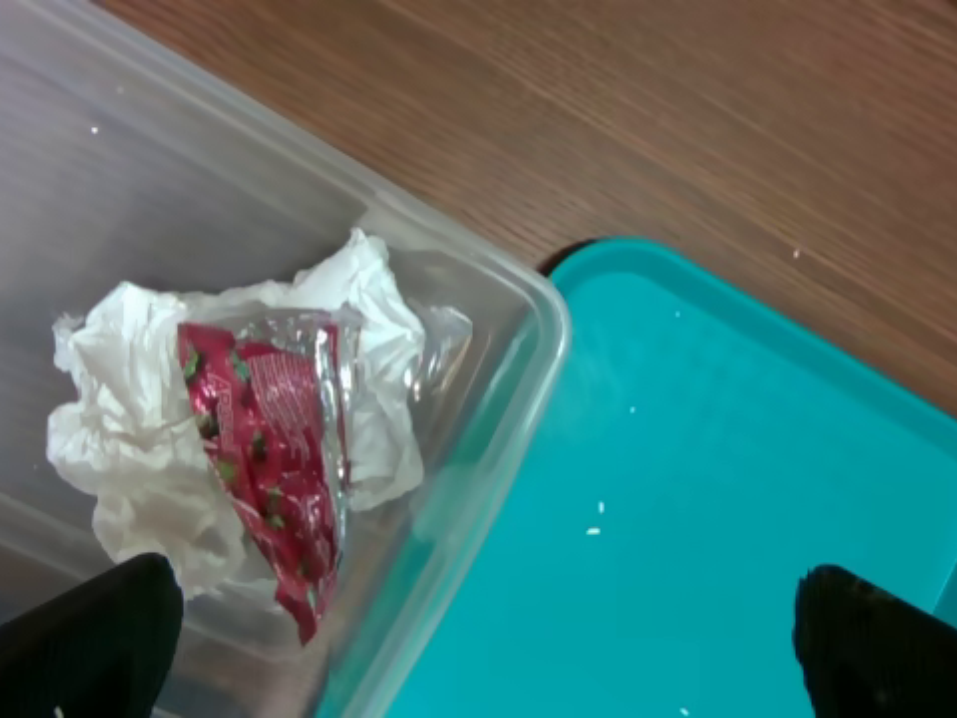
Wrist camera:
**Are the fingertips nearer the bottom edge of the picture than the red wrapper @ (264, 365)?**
Yes.

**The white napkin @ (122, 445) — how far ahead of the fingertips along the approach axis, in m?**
0.135 m ahead.

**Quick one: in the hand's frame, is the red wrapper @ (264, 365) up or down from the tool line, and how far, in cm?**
Shift 3.3 cm down.

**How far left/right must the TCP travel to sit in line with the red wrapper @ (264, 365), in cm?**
Maybe 8.2 cm left.

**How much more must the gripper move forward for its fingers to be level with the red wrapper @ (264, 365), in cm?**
Approx. 14.0 cm.

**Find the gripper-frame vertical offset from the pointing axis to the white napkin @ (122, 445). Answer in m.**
It's 0.065 m down in the gripper's frame.

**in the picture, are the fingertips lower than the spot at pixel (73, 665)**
No.

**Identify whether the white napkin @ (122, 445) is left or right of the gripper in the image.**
Left!

